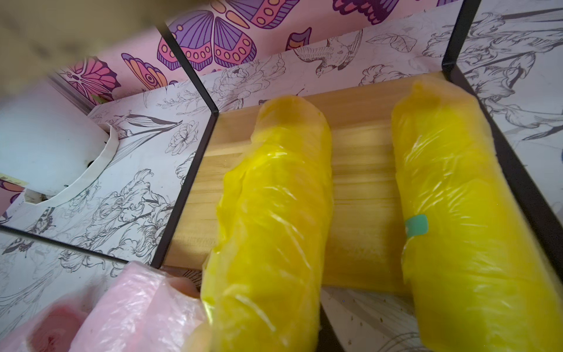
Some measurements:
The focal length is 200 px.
Estimate depth: the spot at (x=364, y=23). Report lengths in cm. A rough figure will do. Leave out the unit.
33
How far is the spot at (x=429, y=267) located from the spot at (x=364, y=23)? Report lengths in cm. A rough figure will do. Leave out the unit.
36
Is the spot at (x=429, y=267) more than 4 centimetres from where the picture was taken? (yes/no)
Yes
How far is the spot at (x=44, y=291) from me, looking through this camera? Report lengths in cm. A rough figure will do. Leave out the unit.
23
Of the spot at (x=263, y=223) and the spot at (x=192, y=262), which has the smaller depth?
spot at (x=263, y=223)
Need the closer of the spot at (x=153, y=157) and the spot at (x=465, y=150) to the camera.
spot at (x=465, y=150)
